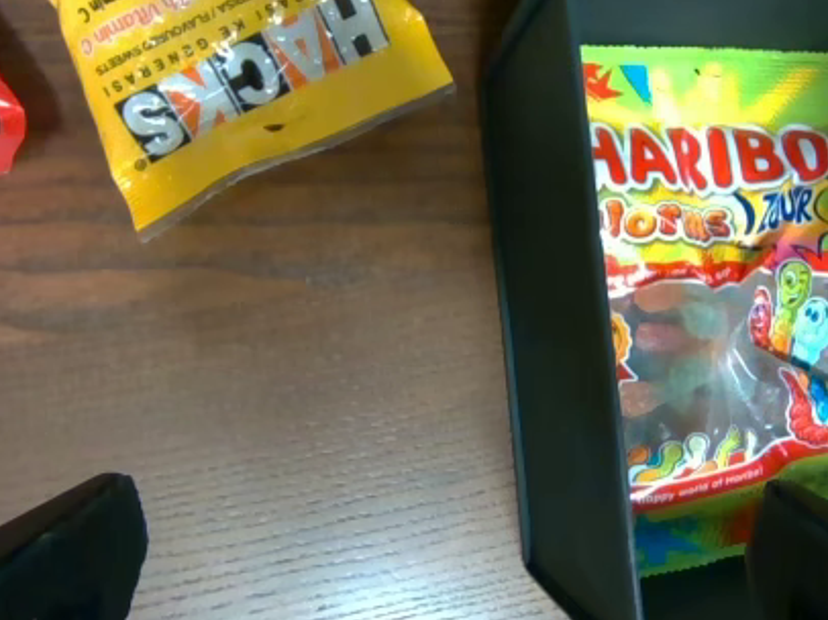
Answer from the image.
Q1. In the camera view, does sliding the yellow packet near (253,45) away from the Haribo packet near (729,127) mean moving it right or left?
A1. Left.

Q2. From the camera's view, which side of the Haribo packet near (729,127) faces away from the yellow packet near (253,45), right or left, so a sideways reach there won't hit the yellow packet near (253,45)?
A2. Right.

